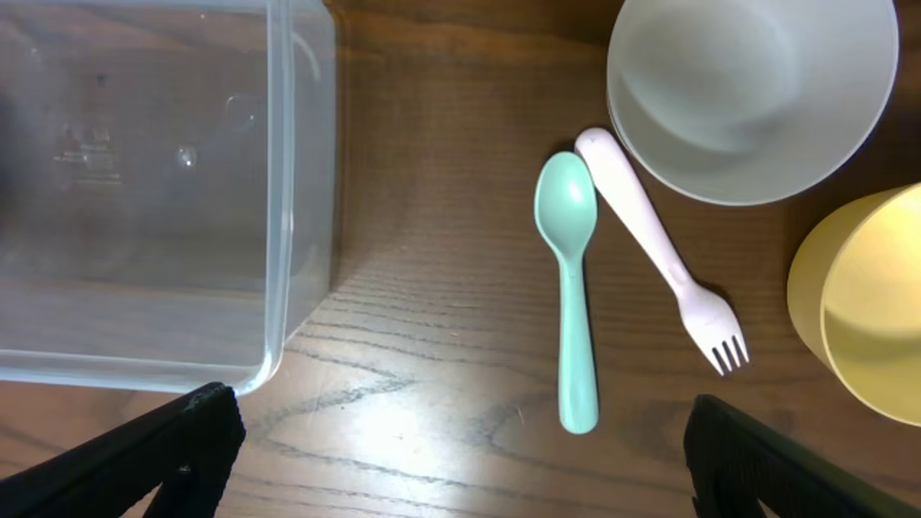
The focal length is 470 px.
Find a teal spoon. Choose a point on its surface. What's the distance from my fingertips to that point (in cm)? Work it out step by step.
Where the fingertips would meet: at (455, 428), depth ≈ 9.5 cm
Teal spoon: at (564, 196), depth ≈ 25.1 cm
Forward = object depth - fingertip depth = 25.1 - 9.5 = 15.6 cm
Right of the fingertips ≈ 5.9 cm
Down from the fingertips ≈ -6.8 cm
Total distance = √(forward² + right² + down²) = √(15.6² + 5.9² + (-6.8)²) = 18.0 cm
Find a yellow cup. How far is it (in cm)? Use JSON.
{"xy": [855, 271], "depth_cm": 25.0}
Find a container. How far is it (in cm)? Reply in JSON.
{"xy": [167, 95], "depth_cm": 26.1}
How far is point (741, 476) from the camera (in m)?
0.08
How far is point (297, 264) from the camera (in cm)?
27.2
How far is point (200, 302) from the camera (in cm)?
27.9
